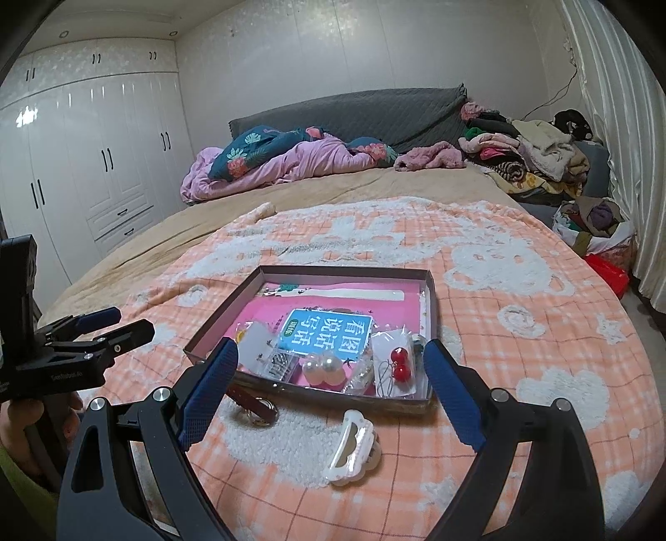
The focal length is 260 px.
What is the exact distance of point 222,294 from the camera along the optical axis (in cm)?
46.6

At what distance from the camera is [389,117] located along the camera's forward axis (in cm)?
172.6

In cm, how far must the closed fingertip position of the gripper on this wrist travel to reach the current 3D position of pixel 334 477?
13.9

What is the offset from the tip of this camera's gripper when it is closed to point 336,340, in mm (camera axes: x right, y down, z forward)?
(6, 51, 198)

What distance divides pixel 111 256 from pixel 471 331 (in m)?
1.488

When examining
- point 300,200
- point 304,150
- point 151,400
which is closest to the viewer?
point 151,400

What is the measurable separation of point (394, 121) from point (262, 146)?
1.051 meters

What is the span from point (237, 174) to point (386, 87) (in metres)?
1.461

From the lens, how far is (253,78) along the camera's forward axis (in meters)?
1.926

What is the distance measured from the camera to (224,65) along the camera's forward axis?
74.16 inches

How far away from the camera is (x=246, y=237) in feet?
2.429

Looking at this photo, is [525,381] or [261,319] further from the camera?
[261,319]

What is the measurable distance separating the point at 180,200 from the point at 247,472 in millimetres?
2927

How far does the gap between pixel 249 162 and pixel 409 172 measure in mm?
977

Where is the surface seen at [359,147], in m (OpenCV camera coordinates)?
(0.186, -0.806, 1.486)

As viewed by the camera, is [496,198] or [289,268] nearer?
[289,268]

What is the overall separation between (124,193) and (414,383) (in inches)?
104.26

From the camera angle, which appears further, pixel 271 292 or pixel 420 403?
pixel 271 292

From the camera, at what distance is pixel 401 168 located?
1333mm

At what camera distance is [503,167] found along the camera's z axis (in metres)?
1.189

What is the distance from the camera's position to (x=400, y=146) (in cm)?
179.7

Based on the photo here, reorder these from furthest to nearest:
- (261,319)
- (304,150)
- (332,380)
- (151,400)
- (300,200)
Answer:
(304,150) → (300,200) → (261,319) → (332,380) → (151,400)

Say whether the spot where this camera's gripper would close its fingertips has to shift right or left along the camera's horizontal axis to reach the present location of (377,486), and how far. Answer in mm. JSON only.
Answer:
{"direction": "right", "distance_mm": 41}

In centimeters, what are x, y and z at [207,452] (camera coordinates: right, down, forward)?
(-13.7, 19.7, 20.6)

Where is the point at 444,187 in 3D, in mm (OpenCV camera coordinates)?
(474, -363, 950)

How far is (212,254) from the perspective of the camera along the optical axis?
2.219 feet

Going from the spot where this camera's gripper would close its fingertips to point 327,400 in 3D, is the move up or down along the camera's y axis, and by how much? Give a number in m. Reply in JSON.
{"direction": "down", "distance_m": 0.091}
